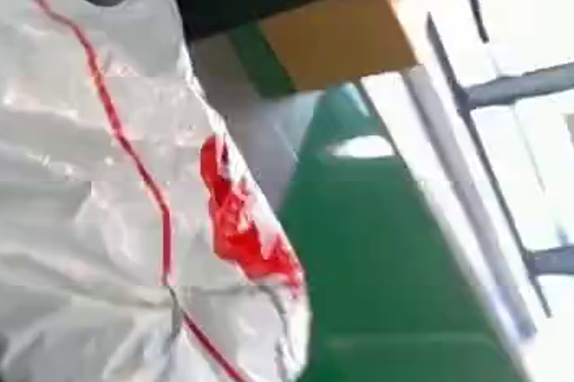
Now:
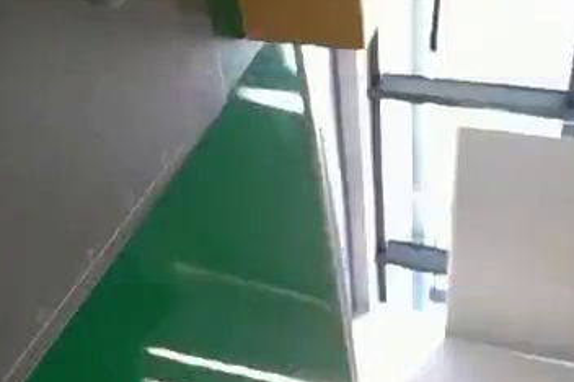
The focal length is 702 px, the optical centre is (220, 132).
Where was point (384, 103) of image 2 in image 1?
[476, 115]
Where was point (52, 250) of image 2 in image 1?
hidden
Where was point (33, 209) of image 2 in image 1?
hidden
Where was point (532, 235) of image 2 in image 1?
out of view
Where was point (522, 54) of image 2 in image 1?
out of view
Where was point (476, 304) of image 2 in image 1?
out of view
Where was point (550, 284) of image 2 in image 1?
out of view
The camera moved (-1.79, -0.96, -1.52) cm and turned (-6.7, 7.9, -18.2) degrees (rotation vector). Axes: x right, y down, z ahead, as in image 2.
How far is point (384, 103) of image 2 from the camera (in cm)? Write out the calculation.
Same point in image 1: (476, 115)
Lens distortion: small
Without the rotation = (476, 115) rotated by (6.7, -7.9, 18.2) degrees = (379, 99)
Parallax in x = 379 - 384 = -5 px, too small to triangulate
Depth ~ 300.4 cm
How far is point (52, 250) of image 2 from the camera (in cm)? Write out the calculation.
Same point in image 1: hidden, so can't triangulate
Depth ~ 39.1 cm
